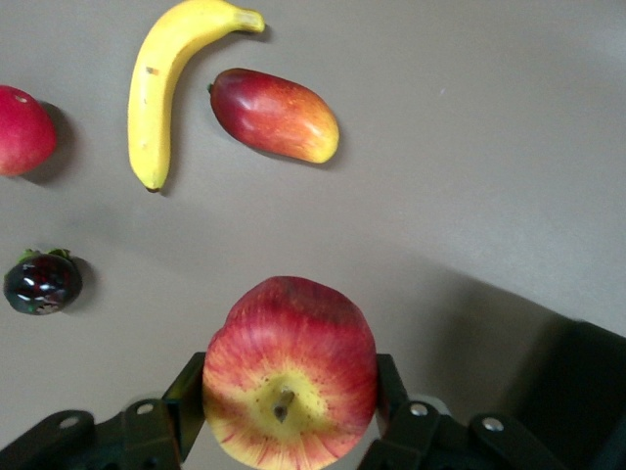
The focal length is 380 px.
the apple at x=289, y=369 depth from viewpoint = 12.8cm.
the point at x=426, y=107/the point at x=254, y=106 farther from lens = The point at x=426, y=107.
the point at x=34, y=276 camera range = 34.9cm.
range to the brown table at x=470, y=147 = 37.0cm.
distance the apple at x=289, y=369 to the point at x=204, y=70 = 33.3cm.
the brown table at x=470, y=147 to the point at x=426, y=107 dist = 5.8cm.
